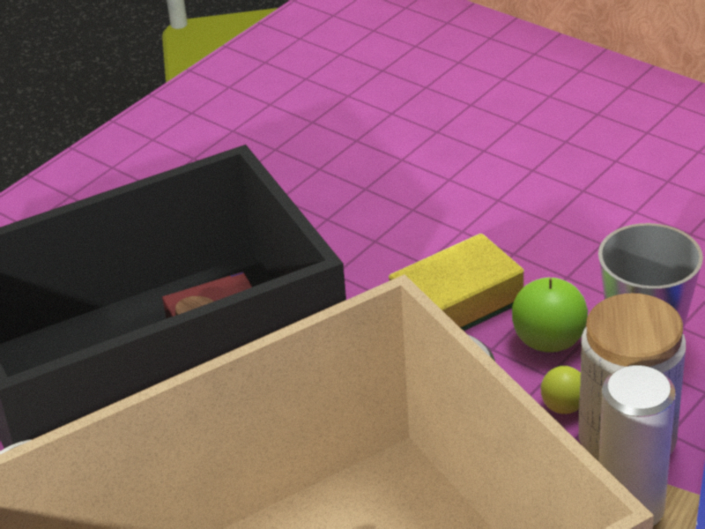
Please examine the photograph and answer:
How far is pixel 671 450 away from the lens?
1333 mm

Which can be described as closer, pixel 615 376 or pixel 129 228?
pixel 615 376

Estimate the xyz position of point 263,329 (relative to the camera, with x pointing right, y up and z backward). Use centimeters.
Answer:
(-7.4, -5.4, -137.0)

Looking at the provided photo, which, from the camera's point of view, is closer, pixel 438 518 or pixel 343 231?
pixel 438 518

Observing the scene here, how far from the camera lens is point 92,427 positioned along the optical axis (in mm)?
1173

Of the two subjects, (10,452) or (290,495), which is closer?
(10,452)

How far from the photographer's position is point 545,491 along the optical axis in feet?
3.871

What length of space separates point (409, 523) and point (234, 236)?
376 mm

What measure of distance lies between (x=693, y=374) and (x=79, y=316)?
0.556 metres

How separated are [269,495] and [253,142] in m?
0.513

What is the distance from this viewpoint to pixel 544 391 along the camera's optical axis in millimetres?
1372

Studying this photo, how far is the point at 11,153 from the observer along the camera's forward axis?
3337 millimetres

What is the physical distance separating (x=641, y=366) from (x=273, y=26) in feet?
2.667

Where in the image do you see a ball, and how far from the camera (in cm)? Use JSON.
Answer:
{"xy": [561, 390], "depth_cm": 136.1}

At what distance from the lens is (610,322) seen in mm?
1278

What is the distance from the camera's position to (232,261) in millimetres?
1566

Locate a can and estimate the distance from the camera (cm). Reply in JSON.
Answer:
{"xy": [638, 433], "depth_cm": 120.7}

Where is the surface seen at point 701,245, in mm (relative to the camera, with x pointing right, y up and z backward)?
(328, 18, -1547)

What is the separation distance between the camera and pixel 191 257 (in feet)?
5.060
